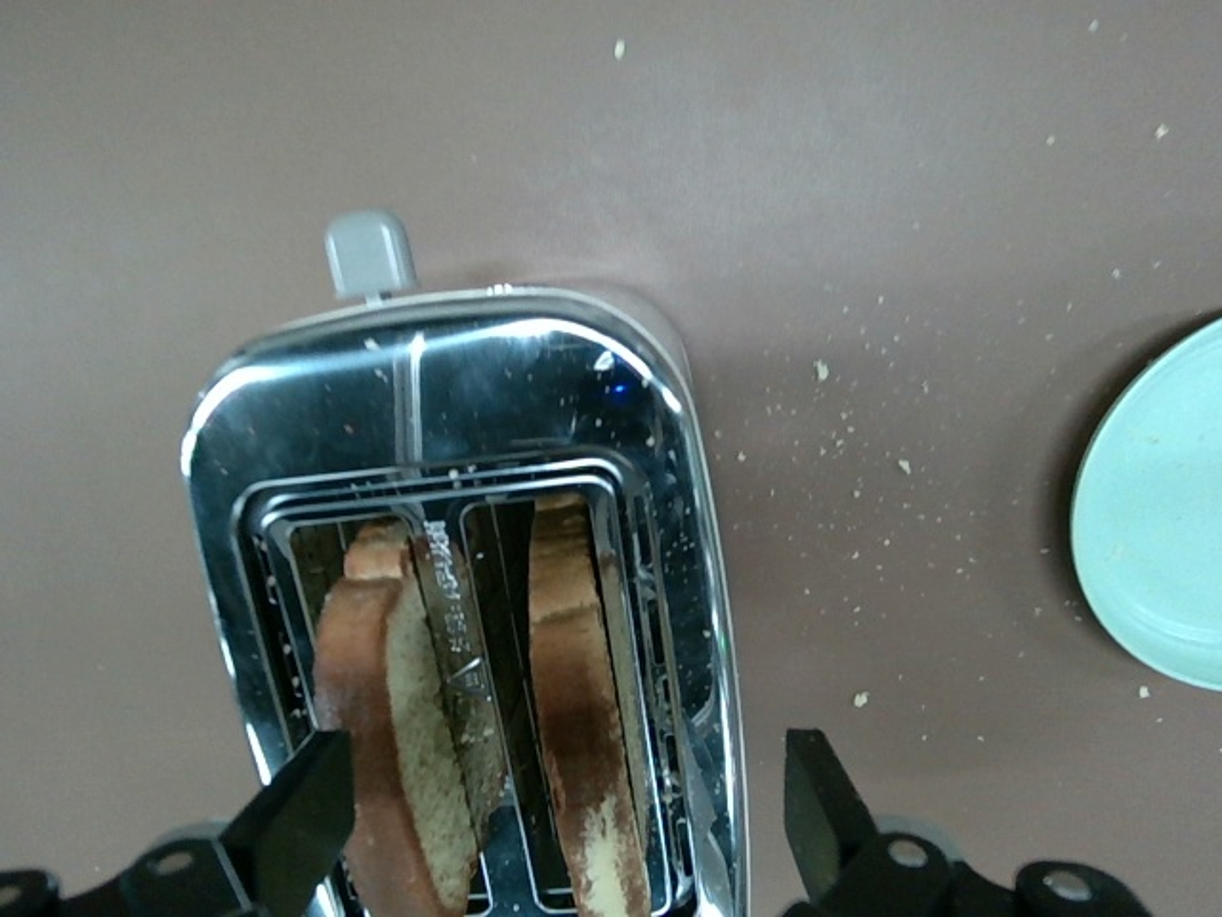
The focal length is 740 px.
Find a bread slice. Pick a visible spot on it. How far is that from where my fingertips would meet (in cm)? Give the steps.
Where the fingertips would meet: pixel (570, 746), depth ≈ 16.4 cm
Bread slice: pixel (569, 660), depth ≈ 17.6 cm
Forward = object depth − fingertip depth = 17.6 − 16.4 = 1.2 cm
Right of the fingertips ≈ -0.1 cm
Down from the fingertips ≈ -1.6 cm
Straight-line distance = √(forward² + right² + down²) = √(1.2² + (-0.1)² + (-1.6)²) = 2.0 cm
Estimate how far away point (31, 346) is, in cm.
38.6
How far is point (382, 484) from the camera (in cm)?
20.2
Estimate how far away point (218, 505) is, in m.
0.206
